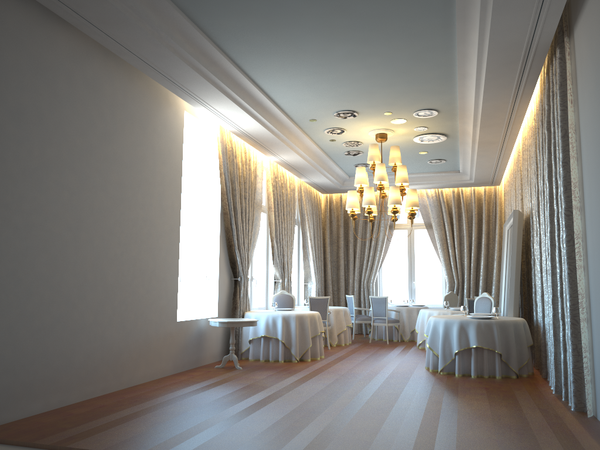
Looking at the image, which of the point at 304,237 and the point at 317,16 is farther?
the point at 304,237

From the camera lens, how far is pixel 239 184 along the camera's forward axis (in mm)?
9921

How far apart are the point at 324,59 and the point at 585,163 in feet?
11.3

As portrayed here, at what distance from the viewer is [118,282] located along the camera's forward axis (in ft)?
21.4

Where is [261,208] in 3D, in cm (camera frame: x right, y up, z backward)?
(-80, 35, -1083)

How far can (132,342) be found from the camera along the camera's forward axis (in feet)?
22.2

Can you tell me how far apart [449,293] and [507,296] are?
266 cm

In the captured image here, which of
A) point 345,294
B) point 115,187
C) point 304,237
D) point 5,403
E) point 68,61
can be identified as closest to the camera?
point 5,403

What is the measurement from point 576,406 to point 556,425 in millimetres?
789

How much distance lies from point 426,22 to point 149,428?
5191 millimetres

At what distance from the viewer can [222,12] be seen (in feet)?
19.0

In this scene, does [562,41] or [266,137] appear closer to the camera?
[562,41]

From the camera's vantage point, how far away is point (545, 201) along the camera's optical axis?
6.99 meters

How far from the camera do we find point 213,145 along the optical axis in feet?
31.3

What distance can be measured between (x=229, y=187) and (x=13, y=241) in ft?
15.4

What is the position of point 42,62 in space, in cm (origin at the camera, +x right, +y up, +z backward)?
(-269, 169, -543)

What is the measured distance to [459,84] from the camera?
7.62m

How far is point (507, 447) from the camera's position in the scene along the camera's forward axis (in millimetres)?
4254

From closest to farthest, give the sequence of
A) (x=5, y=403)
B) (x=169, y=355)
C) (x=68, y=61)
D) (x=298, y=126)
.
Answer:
(x=5, y=403) → (x=68, y=61) → (x=169, y=355) → (x=298, y=126)

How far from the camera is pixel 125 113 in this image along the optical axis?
22.2ft

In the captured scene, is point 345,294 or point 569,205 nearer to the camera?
point 569,205

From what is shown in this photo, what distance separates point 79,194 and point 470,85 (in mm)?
5539

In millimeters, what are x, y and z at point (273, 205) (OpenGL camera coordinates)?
(-587, 432, -11446)
